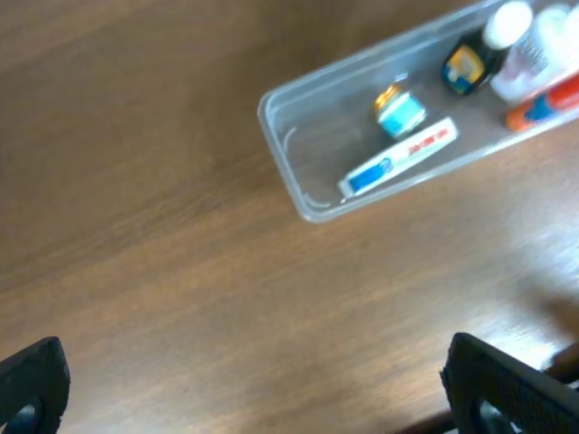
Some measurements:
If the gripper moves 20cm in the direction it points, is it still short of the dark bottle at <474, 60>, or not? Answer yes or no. Yes
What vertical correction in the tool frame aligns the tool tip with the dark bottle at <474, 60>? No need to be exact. 0.04m up
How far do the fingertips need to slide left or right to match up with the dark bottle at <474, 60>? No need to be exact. 0.21m to the right
